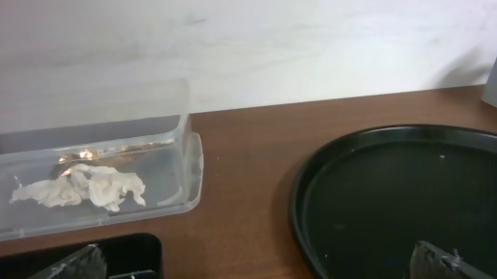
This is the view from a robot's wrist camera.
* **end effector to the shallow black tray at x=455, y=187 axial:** 24.7 cm
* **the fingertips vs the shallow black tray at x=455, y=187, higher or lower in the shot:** lower
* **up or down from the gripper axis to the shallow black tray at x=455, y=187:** down
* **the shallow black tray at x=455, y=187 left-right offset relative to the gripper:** 23.6 cm right
